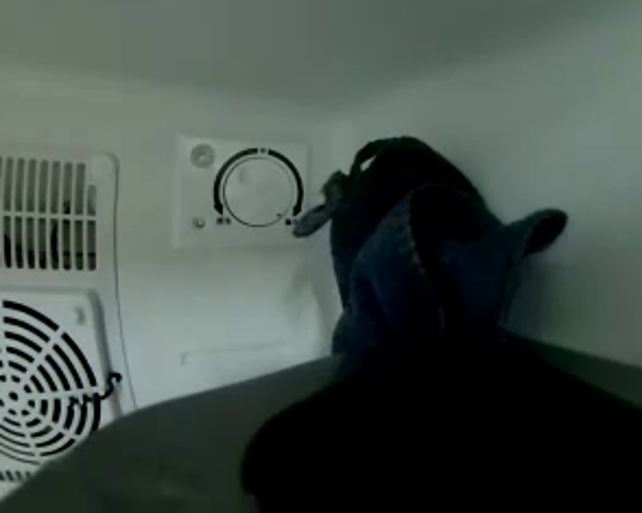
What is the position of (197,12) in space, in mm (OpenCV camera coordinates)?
(-43, -70, 87)

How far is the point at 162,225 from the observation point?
163mm

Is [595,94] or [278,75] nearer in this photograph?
[595,94]

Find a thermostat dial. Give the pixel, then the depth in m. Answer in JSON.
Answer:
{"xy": [263, 191], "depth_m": 0.176}

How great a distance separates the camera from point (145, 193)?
0.519 feet

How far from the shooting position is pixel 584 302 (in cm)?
7.3

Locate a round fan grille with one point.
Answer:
(22, 378)

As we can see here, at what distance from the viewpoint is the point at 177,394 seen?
0.579ft

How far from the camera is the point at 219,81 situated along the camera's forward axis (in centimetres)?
14.4

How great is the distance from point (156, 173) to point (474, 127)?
0.144 meters

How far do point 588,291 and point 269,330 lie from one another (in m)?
0.155

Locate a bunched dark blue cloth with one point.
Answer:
(426, 249)

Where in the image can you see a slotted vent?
(12,210)

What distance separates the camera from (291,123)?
0.563ft

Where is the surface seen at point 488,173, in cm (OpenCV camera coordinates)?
(5.4, -2.7, 9.7)

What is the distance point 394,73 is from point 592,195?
0.087 metres

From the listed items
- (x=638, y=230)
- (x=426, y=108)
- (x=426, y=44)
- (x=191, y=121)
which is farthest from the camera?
(x=191, y=121)

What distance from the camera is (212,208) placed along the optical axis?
0.170 metres

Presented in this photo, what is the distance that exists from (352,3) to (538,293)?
102 mm

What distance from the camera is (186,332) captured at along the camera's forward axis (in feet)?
0.573

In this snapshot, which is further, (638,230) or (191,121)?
(191,121)
